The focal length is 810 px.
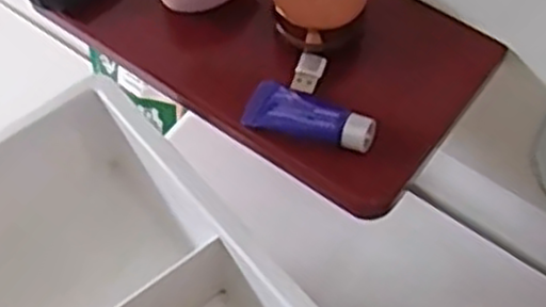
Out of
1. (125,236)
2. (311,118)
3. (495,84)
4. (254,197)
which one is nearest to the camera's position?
(311,118)

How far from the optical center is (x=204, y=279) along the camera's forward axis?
17.64 inches

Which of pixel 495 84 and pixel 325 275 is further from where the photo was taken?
pixel 325 275

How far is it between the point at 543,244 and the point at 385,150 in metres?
0.29

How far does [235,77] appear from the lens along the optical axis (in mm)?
496

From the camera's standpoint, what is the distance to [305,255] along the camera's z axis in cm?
66.1

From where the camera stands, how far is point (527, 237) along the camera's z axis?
2.151 feet

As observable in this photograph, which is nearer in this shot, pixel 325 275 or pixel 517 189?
pixel 517 189

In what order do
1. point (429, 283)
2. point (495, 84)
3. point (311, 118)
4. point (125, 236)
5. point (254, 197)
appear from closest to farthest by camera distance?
point (311, 118) < point (125, 236) < point (495, 84) < point (429, 283) < point (254, 197)

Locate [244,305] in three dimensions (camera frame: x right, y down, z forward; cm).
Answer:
(-1.6, 8.4, 44.7)

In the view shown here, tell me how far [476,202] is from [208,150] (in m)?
0.23

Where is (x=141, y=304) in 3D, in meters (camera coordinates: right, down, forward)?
(-0.070, 0.080, 0.433)

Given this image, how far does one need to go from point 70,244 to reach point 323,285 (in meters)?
0.25

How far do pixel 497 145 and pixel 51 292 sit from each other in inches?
11.21

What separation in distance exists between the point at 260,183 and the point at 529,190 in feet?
0.81

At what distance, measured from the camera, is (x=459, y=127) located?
0.52 meters

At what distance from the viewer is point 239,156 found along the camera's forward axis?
2.290 ft

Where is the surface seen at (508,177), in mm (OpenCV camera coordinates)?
(150, 15, 519)

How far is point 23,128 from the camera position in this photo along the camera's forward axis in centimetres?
42.0

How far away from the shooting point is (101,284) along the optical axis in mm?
438

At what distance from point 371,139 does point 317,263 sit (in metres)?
0.27

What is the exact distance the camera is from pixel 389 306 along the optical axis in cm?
62.9

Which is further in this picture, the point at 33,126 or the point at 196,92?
the point at 196,92
